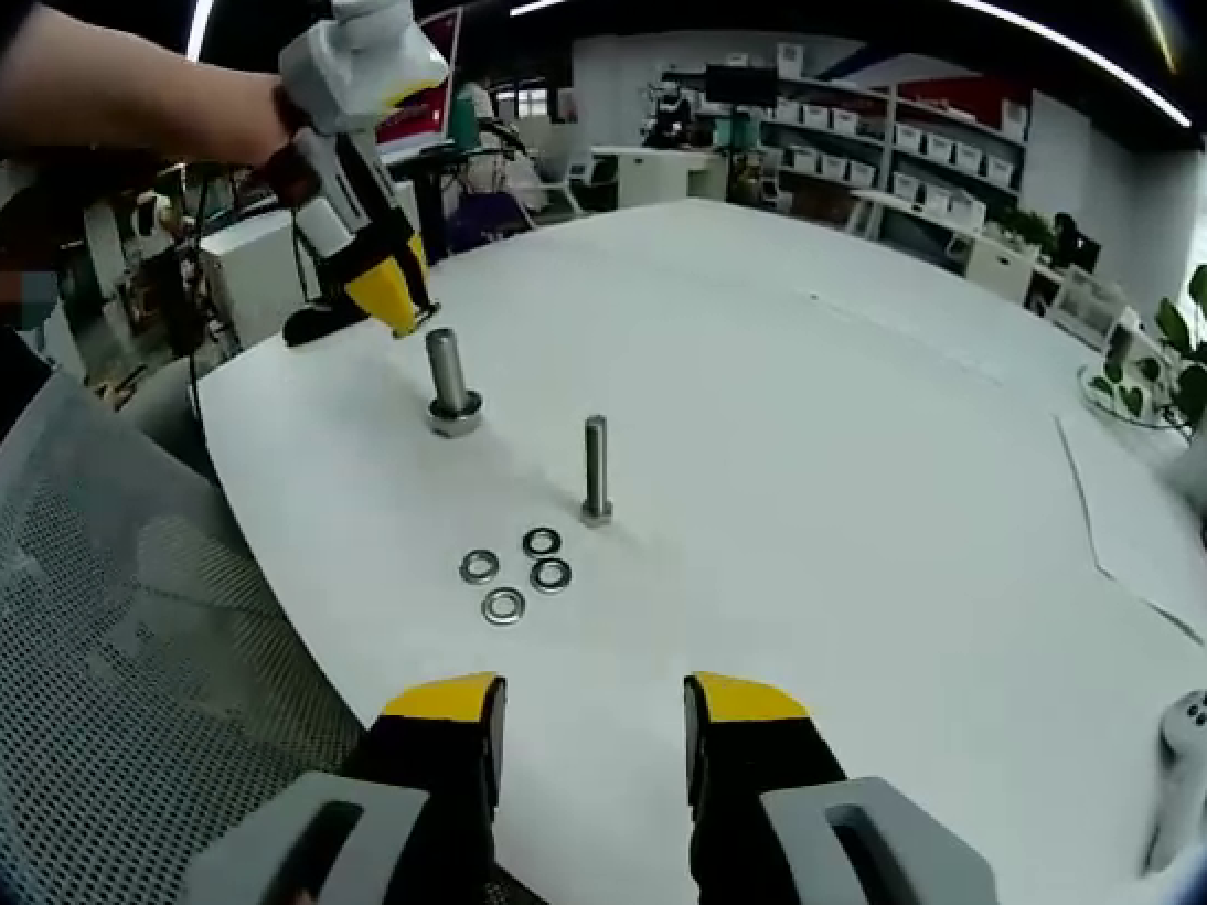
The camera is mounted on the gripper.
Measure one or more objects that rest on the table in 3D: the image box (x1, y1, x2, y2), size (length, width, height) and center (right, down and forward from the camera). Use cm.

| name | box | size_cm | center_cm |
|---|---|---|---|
| metal bolt | [580, 415, 613, 528] | [1.3, 0.6, 5.9] | [-0.4, 1.2, 22.0] |

